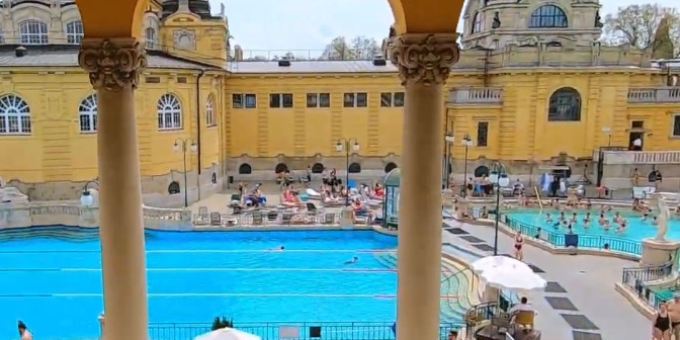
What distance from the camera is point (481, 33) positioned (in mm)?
42369

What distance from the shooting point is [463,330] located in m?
14.2

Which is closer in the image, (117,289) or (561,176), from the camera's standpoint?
(117,289)

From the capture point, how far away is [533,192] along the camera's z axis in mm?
34479

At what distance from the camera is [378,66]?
128 feet

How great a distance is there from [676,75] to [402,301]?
39938mm

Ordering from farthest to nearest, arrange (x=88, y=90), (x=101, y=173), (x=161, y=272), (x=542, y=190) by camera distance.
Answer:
(x=542, y=190) > (x=88, y=90) > (x=161, y=272) > (x=101, y=173)

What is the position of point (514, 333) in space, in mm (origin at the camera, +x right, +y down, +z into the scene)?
(3423, 3259, 12746)

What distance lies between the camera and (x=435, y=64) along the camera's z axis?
5424 millimetres

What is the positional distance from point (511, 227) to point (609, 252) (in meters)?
4.59

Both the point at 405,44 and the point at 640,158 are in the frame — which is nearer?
the point at 405,44

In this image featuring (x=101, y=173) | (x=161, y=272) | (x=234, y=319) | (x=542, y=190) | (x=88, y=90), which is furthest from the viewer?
(x=542, y=190)

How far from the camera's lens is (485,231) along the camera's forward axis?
25.2 m

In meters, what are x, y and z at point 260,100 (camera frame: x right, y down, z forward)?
(-4.86, -4.15, 37.71)

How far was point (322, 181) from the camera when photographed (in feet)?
120

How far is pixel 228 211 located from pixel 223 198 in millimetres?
5030

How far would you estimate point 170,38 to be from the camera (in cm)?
3718

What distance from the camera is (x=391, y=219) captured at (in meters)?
25.0

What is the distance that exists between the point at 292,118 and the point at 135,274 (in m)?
32.7

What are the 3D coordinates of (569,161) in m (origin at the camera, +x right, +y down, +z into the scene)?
(12.69, -0.42, 36.87)

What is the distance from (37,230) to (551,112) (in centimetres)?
2740

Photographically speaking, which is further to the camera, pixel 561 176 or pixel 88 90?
pixel 561 176

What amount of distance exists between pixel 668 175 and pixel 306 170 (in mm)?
19426
